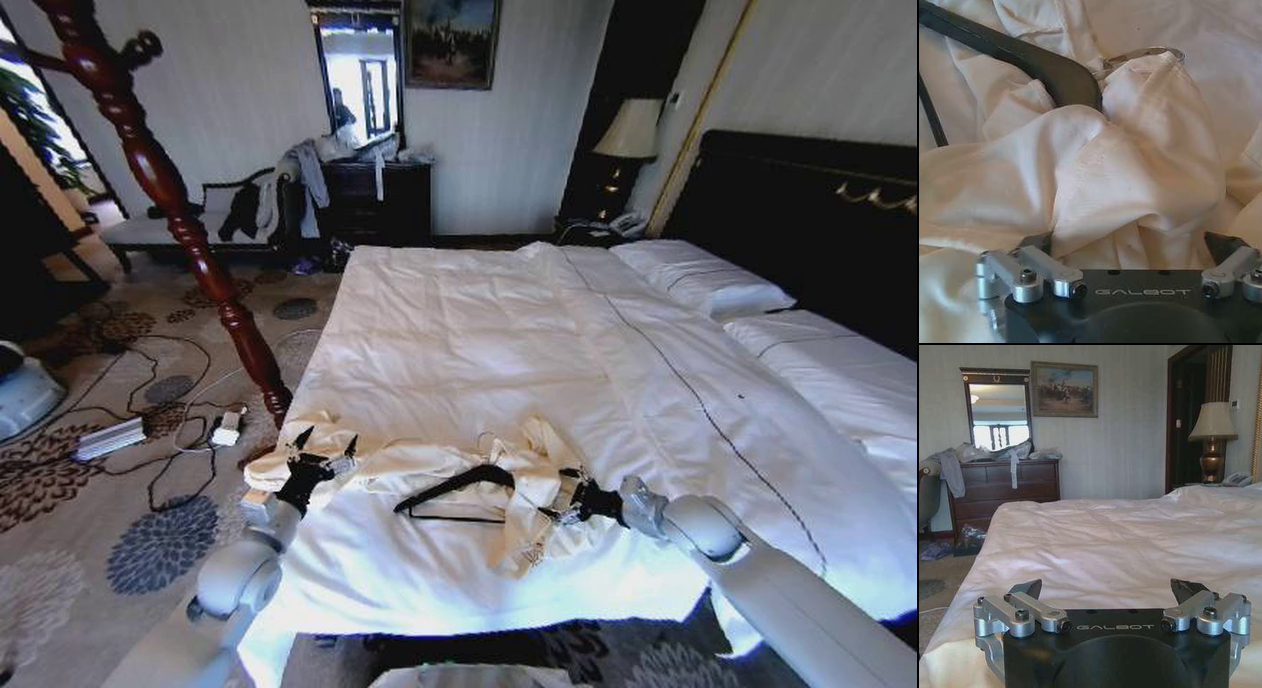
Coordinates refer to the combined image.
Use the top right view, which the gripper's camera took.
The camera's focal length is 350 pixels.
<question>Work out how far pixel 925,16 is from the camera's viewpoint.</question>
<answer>34.4 cm</answer>
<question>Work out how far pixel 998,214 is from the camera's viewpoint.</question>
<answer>21.6 cm</answer>
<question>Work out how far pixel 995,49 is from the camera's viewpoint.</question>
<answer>32.7 cm</answer>
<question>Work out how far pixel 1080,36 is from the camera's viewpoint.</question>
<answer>34.6 cm</answer>
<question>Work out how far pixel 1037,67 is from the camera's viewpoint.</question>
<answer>30.9 cm</answer>
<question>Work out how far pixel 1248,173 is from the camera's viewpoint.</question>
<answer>26.0 cm</answer>
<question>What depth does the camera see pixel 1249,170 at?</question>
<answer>25.9 cm</answer>
